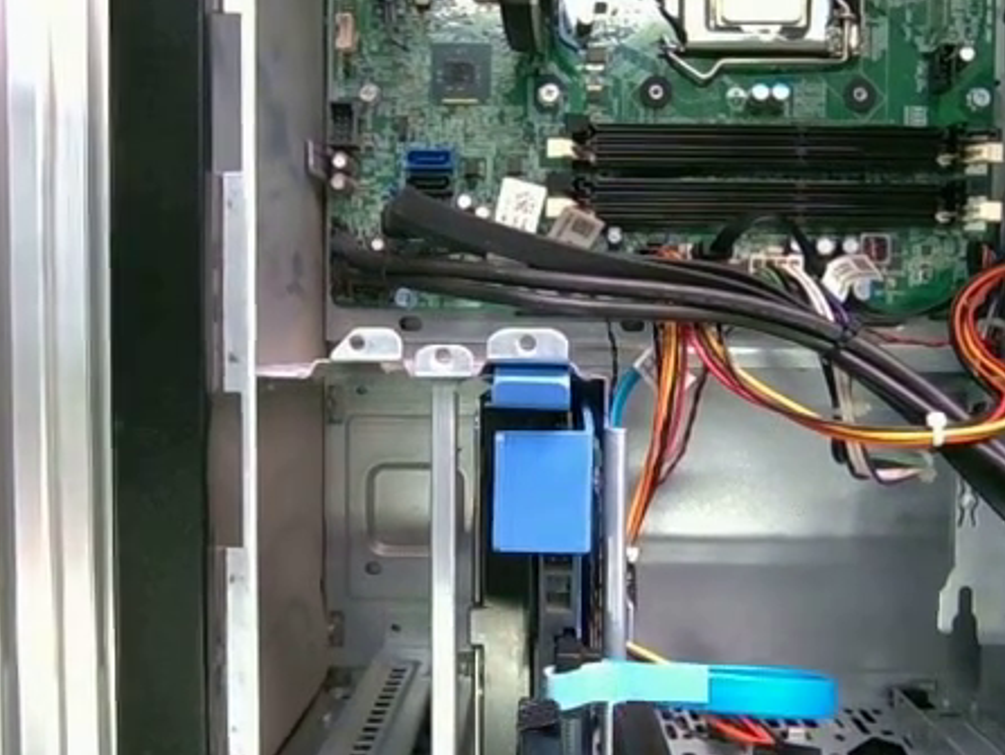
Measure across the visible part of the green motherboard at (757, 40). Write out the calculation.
Actual size ≈ 24.7 cm
Opposite edges: (330, 40), (997, 40)
Size in pixels = 997 - 330 = 667 px
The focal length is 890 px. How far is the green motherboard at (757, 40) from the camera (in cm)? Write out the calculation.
Depth = focal length * actual size / size in pixels = 890 * 24.7 / 667 = 33.0 cm
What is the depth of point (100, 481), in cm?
35.6
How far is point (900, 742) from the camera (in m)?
0.31
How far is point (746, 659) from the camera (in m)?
0.35
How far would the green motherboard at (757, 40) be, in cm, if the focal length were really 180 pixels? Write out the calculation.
Depth = focal length * actual size / size in pixels = 180 * 24.7 / 667 = 6.7 cm
